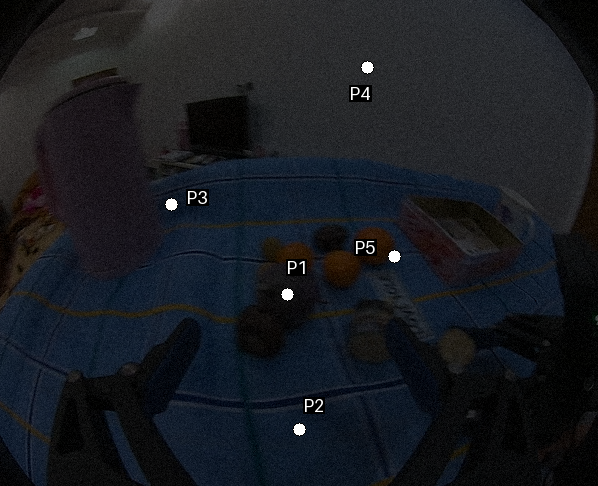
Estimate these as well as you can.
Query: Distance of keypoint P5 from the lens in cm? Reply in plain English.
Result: Keypoint P5 lies at roughly 26.7 centimeters from the camera.
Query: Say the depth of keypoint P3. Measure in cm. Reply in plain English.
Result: The picture puts keypoint P3 at a depth of 31.9 centimeters.
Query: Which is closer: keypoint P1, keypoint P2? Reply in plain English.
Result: Comparing keypoint P1 with keypoint P2, the nearer to the camera is keypoint P2.
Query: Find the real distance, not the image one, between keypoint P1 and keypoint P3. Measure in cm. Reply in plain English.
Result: The actual distance between keypoint P1 and keypoint P3 is close to 26.9 centimeters.
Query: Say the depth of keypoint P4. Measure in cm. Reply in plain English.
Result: By my estimate, keypoint P4 is 93.1 centimeters from the camera.
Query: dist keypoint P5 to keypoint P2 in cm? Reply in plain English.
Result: The distance from keypoint P5 to keypoint P2 is 22.4 centimeters.
